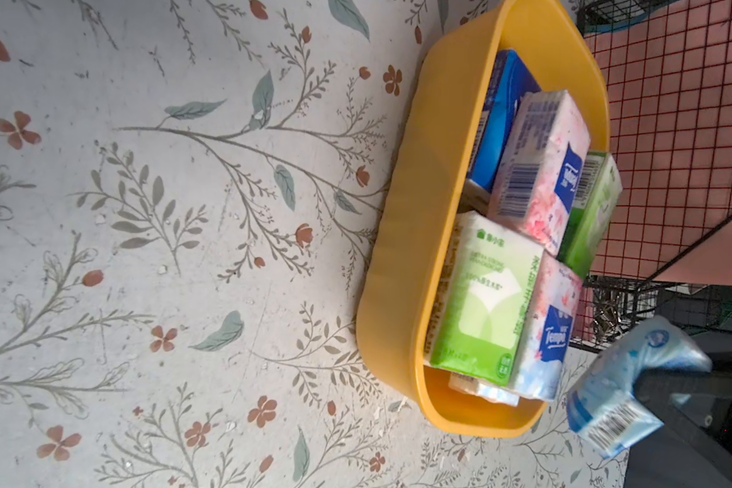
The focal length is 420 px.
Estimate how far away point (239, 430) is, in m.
0.224
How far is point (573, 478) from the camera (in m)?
0.515
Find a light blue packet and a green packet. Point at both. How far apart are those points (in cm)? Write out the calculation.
Light blue packet: at (613, 421), depth ≈ 23.5 cm
Green packet: at (491, 264), depth ≈ 20.1 cm
Difference across the image ≈ 11.3 cm
Depth difference = 23.5 - 20.1 = 3.4 cm
Distance = √(difference across the image² + depth difference²) = √(11.3² + 3.4²) = 11.8 cm
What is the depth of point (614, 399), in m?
0.231
